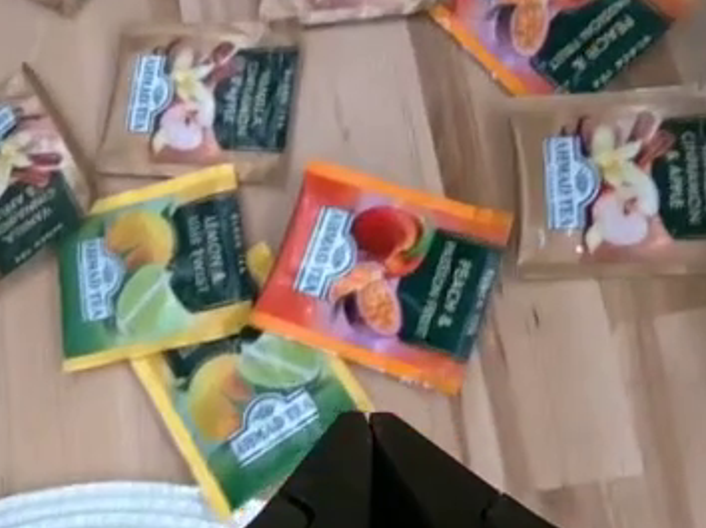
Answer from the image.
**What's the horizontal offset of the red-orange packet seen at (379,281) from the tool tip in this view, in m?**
Close to 0.012 m right.

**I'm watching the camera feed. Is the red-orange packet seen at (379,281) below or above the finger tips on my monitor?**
The red-orange packet seen at (379,281) appears above the finger tips in the picture.

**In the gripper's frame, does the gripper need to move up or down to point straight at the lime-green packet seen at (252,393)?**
It's down.

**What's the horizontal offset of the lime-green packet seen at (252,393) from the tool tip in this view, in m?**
Close to 0.033 m left.

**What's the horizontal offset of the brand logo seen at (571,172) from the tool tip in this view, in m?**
Close to 0.078 m right.

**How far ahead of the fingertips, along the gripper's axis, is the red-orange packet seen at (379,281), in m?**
It's 0.121 m.

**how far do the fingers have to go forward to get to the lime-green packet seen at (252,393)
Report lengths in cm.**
Estimated 10.6 cm.

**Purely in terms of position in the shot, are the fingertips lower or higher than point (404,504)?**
The fingertips are higher in the shot.

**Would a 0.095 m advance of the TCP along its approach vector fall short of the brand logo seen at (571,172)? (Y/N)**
Y

